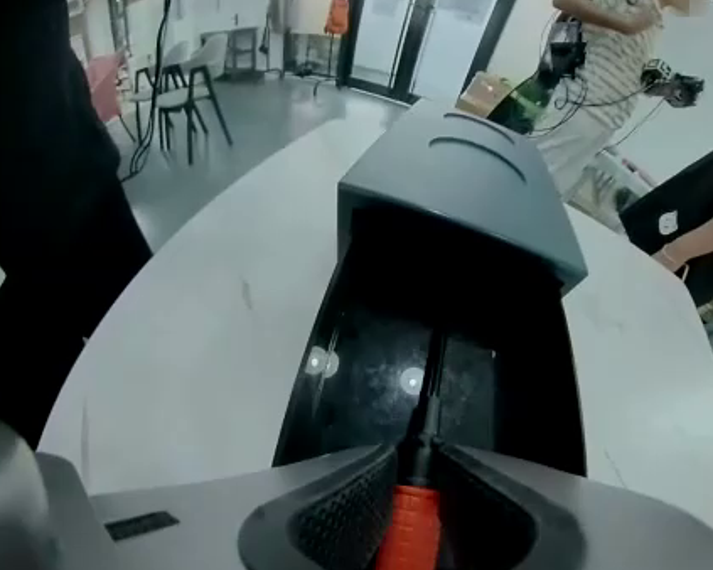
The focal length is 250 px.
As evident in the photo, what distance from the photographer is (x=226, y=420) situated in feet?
0.559

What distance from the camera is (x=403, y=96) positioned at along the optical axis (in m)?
3.049

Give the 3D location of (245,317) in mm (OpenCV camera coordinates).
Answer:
(-97, 27, 220)

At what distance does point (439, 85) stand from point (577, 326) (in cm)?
362.0

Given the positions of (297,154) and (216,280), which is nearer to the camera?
(216,280)

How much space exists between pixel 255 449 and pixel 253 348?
78 millimetres

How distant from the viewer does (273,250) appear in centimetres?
26.6

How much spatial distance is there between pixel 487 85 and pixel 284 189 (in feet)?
9.633

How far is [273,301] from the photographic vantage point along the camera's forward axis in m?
0.231

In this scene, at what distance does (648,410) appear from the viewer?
156mm

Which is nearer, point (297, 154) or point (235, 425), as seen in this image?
point (235, 425)

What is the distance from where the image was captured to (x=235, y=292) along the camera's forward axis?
0.235 meters

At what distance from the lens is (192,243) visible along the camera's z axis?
27.1 cm

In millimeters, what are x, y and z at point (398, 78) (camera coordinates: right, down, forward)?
(409, -2729, 2890)

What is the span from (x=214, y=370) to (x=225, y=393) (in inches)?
0.86

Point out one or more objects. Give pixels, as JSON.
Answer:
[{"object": "black container", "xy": [371, 344]}, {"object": "screwdriver", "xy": [407, 548]}, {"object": "teal tray", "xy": [461, 176]}]

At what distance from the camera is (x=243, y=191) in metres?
0.322
